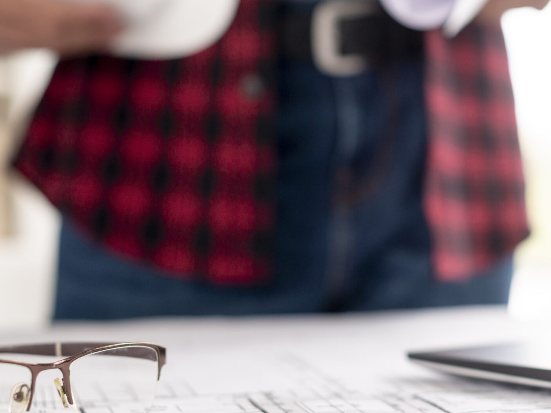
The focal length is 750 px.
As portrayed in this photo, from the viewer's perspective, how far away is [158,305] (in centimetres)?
72

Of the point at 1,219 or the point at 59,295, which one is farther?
the point at 1,219

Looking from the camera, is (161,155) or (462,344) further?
(161,155)

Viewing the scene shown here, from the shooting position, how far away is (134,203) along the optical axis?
2.25 ft

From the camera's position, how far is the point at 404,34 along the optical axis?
66 centimetres

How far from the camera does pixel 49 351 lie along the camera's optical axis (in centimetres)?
36

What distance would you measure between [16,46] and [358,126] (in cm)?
30

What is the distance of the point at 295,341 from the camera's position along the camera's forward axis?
52 cm

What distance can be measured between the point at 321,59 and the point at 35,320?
90 cm

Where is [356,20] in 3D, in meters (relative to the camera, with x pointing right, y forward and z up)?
(0.07, 0.64, 0.16)

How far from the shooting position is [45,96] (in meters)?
0.72

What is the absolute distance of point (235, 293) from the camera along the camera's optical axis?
72cm

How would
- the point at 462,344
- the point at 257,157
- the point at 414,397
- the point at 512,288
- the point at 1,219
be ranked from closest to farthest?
the point at 414,397
the point at 462,344
the point at 257,157
the point at 512,288
the point at 1,219

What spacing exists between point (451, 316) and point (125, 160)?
325mm

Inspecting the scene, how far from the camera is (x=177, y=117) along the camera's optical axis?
68 centimetres

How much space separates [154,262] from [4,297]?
0.77 metres

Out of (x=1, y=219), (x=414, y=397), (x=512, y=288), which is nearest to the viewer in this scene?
(x=414, y=397)

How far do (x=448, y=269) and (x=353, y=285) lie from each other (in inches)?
3.7

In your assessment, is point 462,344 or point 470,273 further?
point 470,273

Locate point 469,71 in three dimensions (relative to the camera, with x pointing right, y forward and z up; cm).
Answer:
(19, 72, 13)

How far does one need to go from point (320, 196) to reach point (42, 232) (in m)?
1.31

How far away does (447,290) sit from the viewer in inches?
29.5

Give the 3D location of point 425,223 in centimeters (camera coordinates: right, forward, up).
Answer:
(15, 73, -2)
